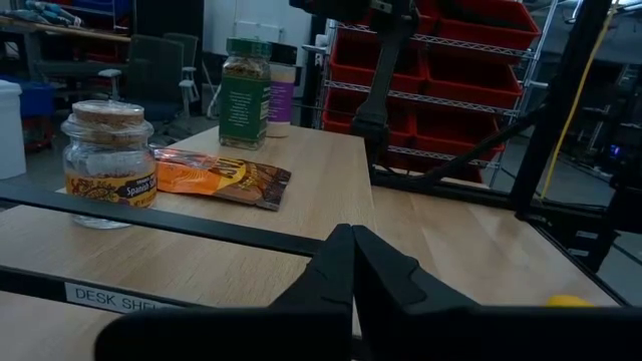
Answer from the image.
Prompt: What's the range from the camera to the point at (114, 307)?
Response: approx. 13.9 cm

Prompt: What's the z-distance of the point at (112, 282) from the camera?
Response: approx. 14.5 cm

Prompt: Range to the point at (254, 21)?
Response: approx. 439.9 cm

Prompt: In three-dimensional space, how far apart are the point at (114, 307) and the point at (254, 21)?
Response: approx. 490.2 cm

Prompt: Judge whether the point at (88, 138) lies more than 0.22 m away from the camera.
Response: no

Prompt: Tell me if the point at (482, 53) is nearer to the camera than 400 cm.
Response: yes

